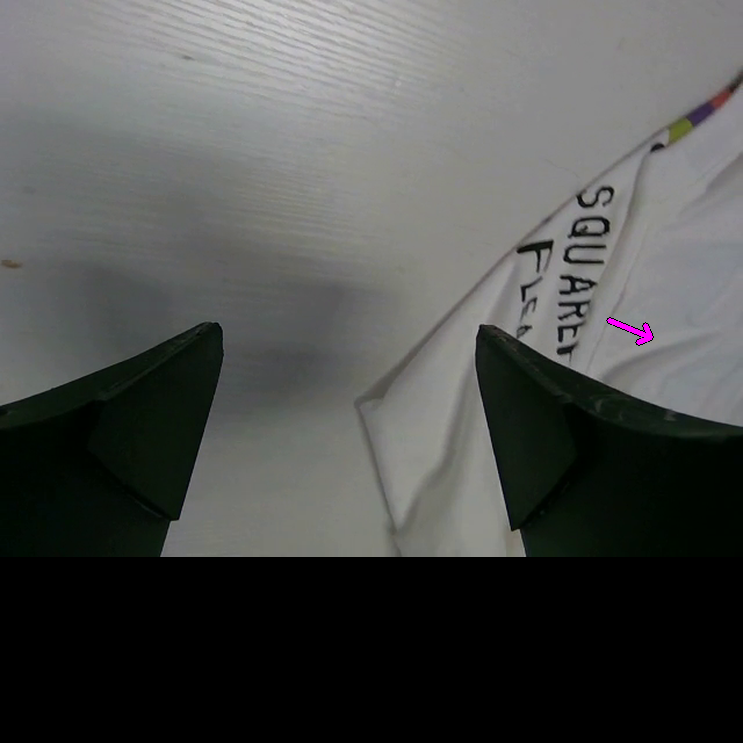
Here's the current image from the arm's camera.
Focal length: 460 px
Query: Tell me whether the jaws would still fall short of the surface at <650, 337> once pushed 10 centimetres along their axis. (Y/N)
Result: N
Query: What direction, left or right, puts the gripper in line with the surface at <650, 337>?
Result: Looks like right.
